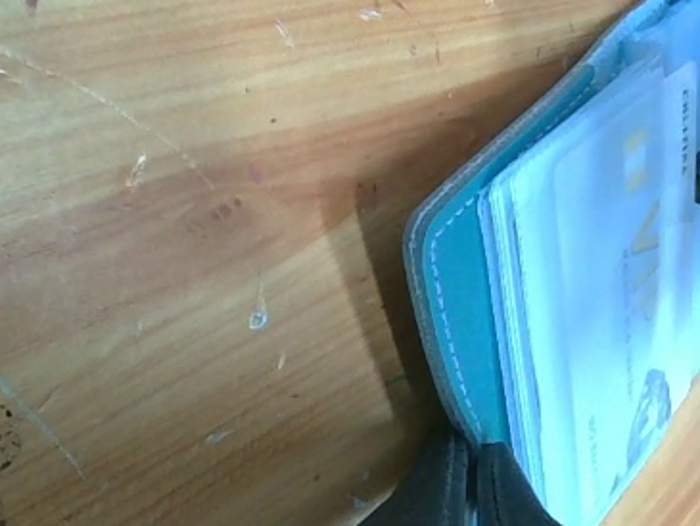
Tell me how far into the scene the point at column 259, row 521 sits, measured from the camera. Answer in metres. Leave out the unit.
0.121

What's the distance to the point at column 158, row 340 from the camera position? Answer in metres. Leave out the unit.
0.105

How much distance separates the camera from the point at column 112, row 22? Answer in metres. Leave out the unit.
0.095

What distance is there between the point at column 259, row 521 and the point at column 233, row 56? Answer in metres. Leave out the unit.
0.064

